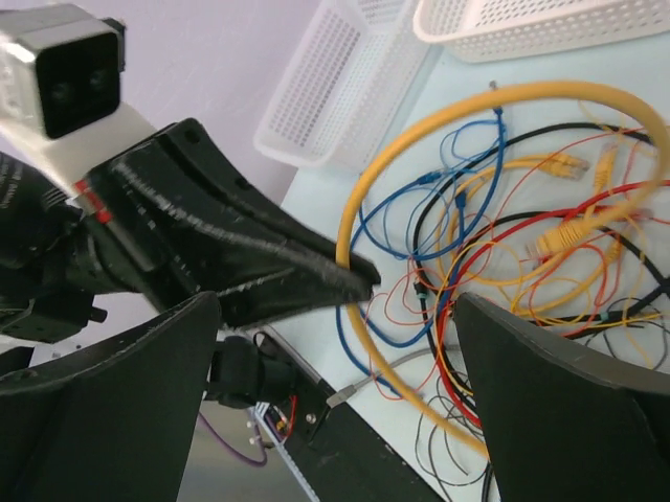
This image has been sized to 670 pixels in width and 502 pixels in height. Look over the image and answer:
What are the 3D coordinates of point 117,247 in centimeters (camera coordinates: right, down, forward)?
(-10.0, -0.3, 18.3)

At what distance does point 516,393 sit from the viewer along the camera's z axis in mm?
98

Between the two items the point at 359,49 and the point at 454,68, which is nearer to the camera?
the point at 454,68

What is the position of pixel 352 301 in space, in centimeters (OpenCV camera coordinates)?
(0.6, 2.2, 18.4)

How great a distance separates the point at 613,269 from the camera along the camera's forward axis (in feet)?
1.218

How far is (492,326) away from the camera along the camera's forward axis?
0.373 feet

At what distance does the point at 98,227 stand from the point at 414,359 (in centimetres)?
39.4

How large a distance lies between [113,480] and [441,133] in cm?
57.6

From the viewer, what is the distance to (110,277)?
212 millimetres

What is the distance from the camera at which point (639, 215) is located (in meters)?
0.368

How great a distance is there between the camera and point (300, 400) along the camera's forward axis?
0.601 metres

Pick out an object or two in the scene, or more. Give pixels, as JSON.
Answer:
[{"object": "yellow cable", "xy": [418, 136]}]

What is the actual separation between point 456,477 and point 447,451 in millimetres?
26

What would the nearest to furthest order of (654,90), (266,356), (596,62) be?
(654,90) < (596,62) < (266,356)

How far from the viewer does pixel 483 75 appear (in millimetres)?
560

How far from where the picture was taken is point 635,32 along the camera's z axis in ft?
1.356

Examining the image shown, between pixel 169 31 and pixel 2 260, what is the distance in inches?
23.59
